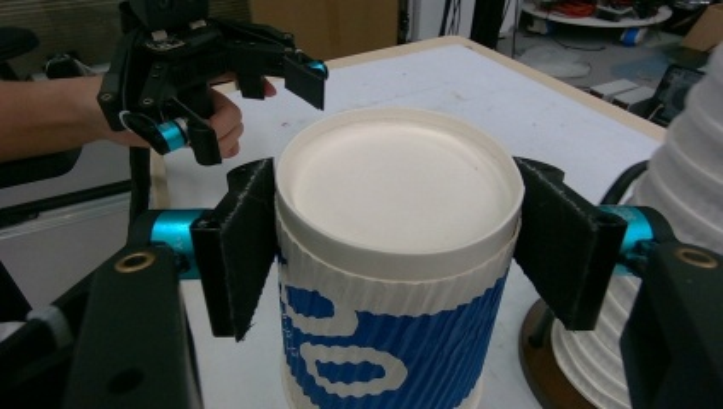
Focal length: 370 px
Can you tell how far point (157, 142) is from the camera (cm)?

About 18.9 centimetres.

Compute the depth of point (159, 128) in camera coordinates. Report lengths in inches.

About 7.5 inches.

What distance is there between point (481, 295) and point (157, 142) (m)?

About 0.177 metres.

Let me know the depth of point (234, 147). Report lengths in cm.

About 31.3 centimetres.

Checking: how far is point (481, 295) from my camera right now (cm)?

About 8.0 centimetres.

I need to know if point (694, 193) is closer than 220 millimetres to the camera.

Yes.

